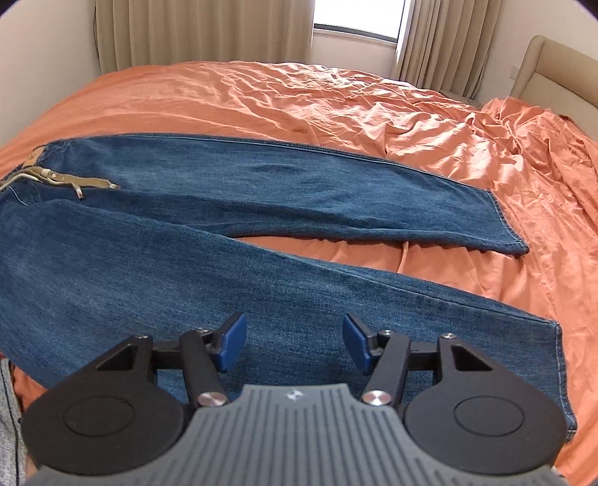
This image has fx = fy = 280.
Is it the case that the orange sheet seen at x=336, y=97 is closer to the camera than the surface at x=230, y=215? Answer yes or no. No.
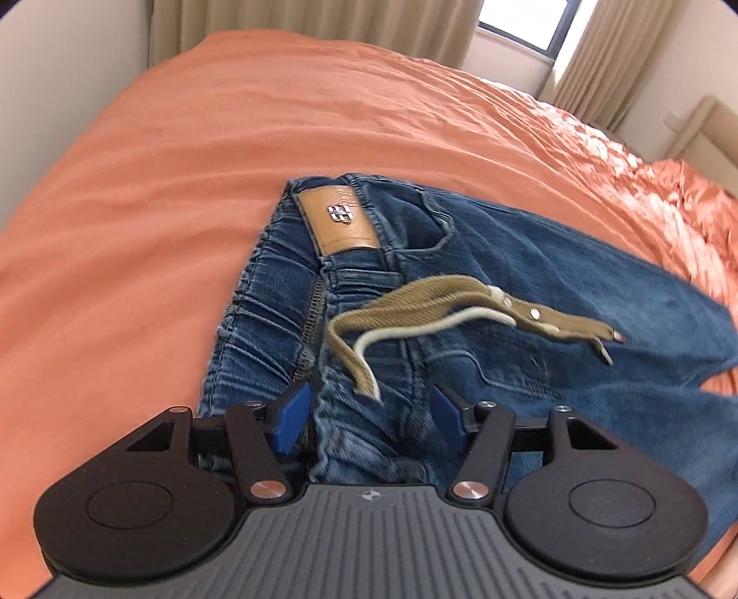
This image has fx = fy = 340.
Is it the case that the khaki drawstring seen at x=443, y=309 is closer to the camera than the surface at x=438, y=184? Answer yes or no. Yes.
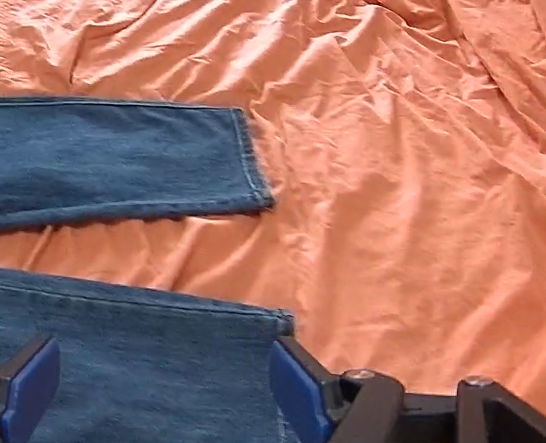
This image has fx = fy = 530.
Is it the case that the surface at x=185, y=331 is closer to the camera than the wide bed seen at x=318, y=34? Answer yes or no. Yes.
